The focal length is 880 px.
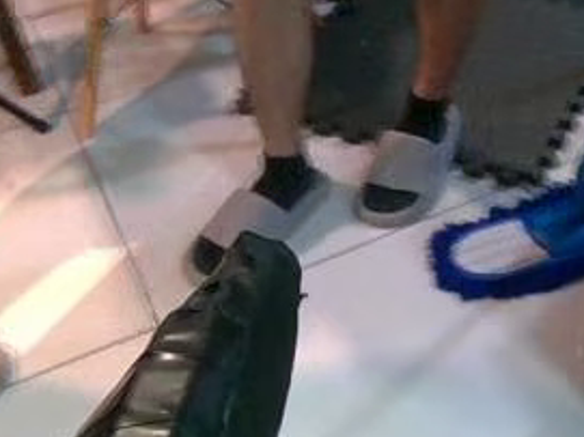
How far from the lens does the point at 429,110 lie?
1252 mm

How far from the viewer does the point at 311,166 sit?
4.067ft

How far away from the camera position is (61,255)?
4.126 feet

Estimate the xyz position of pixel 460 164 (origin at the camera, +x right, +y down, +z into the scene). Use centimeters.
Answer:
(25.1, -8.0, 130.0)

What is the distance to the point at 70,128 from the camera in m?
1.466

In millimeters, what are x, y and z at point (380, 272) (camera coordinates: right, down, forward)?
(119, 71, 1173)

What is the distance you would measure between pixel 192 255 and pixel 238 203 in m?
0.089

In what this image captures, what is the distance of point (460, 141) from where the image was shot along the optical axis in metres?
1.328

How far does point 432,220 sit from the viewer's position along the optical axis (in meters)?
1.233

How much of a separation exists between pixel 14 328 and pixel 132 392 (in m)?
1.143

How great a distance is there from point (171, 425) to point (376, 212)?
45.61 inches

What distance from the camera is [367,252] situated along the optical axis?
120.2cm

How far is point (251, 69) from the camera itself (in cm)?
110.3

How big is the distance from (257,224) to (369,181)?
175 mm

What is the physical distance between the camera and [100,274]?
4.010ft

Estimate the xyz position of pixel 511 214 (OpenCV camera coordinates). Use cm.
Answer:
(30.4, -0.6, 119.9)

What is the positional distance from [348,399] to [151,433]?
979 mm
